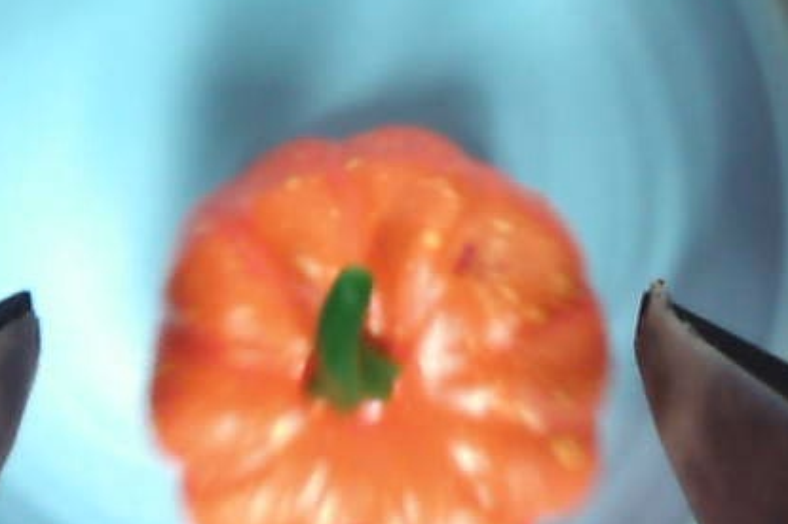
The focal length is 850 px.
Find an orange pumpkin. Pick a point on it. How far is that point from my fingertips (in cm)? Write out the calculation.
Where the fingertips would meet: at (341, 314), depth ≈ 13.4 cm
Orange pumpkin: at (416, 416), depth ≈ 13.1 cm
Ahead = object depth - fingertip depth = 13.1 - 13.4 = -0.3 cm
Right of the fingertips ≈ 1.2 cm
Down from the fingertips ≈ 1.5 cm
Distance = √(ahead² + right² + down²) = √((-0.3)² + 1.2² + 1.5²) = 1.9 cm
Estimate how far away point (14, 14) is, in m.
0.180
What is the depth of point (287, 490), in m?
0.131
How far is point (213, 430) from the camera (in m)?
0.131
